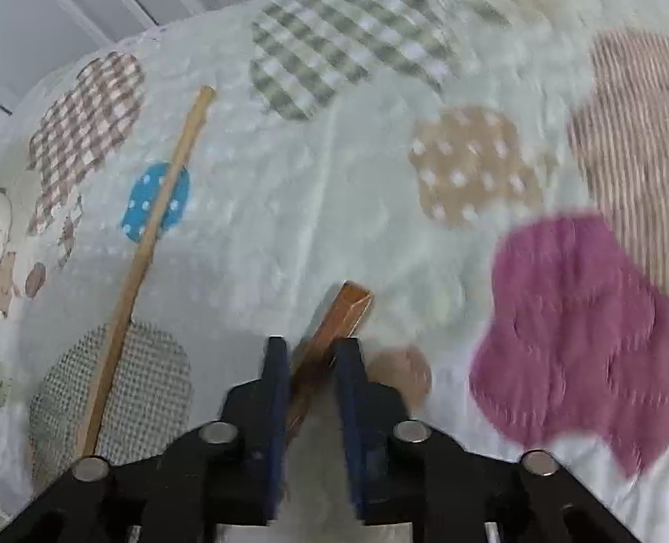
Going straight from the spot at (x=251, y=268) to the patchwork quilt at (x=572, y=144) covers 126 mm.
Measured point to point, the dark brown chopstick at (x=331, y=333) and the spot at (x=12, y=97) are 826 mm apart.
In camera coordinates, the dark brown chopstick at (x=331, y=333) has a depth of 130 mm.
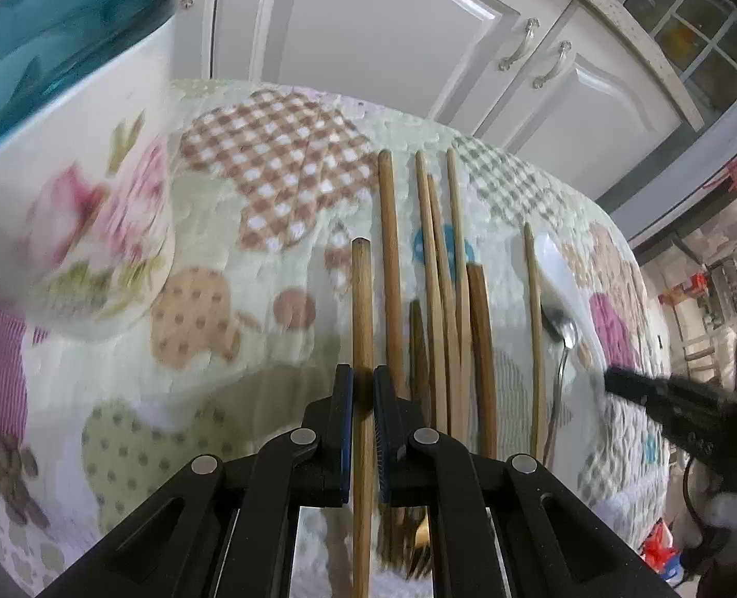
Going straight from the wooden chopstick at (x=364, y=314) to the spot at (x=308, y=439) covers 80 mm.
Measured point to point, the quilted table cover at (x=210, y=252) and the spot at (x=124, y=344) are 61 mm apart.
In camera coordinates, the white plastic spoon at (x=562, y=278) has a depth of 218 mm.
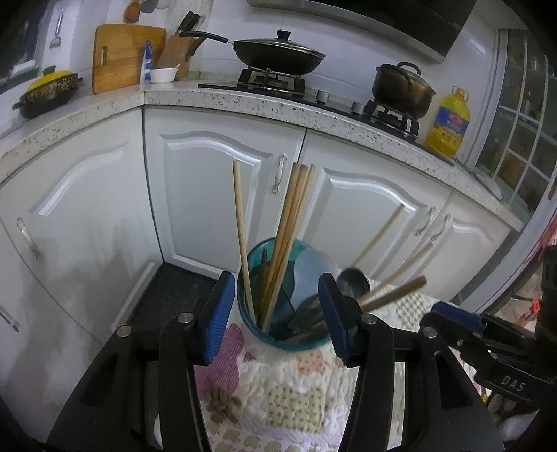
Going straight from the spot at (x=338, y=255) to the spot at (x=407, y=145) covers 393 mm.
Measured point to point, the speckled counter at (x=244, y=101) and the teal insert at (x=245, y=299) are 394 mm apart.
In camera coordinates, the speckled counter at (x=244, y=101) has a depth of 397 mm.
